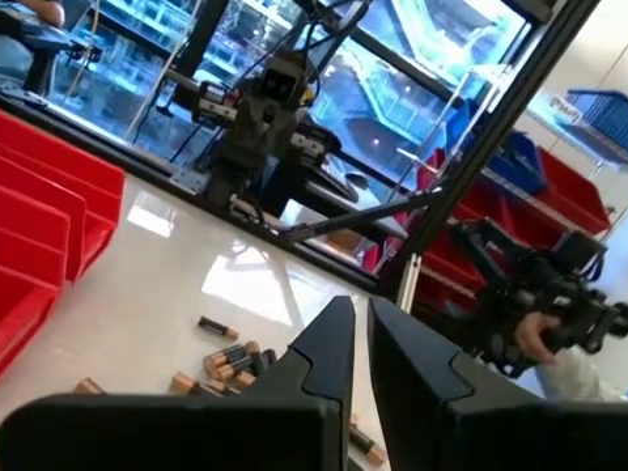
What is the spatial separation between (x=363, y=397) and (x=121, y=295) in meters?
0.277

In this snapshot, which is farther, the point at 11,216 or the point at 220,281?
the point at 220,281

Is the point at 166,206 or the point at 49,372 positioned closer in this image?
the point at 49,372

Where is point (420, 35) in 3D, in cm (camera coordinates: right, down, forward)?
(65.8, -123.4, 262.8)

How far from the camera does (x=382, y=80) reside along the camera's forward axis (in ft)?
8.931

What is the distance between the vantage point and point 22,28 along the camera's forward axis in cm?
202.3

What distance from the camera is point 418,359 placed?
0.070 metres

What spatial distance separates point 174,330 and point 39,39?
2.291 m

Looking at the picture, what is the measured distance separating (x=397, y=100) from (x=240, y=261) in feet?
7.954

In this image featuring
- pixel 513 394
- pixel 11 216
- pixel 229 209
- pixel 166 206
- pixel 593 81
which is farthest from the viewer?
pixel 593 81

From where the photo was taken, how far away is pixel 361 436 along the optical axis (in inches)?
15.26

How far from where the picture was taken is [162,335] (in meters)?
0.385

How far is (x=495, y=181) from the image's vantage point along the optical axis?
8.318 feet

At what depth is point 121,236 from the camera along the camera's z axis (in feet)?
1.632

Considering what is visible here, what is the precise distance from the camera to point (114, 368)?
32.1cm

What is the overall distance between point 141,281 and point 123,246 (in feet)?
0.217

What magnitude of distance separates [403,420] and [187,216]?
2.034 ft

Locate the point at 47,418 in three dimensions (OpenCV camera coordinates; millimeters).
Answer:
(-23, 16, 35)

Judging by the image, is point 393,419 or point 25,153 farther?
point 25,153

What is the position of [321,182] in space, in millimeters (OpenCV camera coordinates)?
(20, -154, 1237)

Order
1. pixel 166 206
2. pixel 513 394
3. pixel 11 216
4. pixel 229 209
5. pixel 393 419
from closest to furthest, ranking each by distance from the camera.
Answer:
1. pixel 513 394
2. pixel 393 419
3. pixel 11 216
4. pixel 166 206
5. pixel 229 209

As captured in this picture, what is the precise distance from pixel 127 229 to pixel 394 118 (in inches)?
99.53

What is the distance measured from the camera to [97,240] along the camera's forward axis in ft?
1.224
